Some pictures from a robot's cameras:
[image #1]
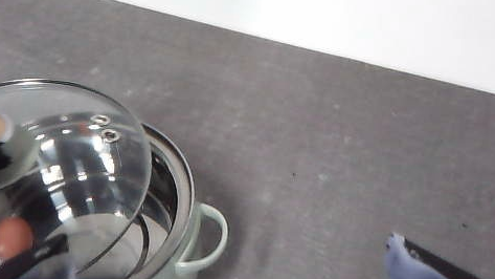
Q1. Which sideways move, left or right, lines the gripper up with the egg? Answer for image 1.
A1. left

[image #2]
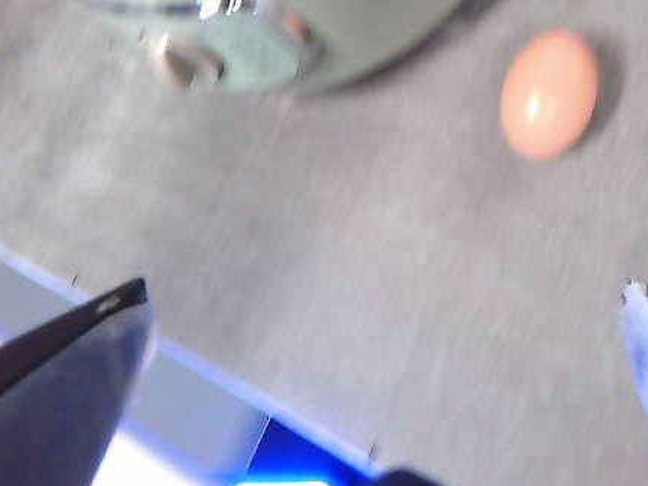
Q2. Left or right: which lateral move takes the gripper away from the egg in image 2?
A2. left

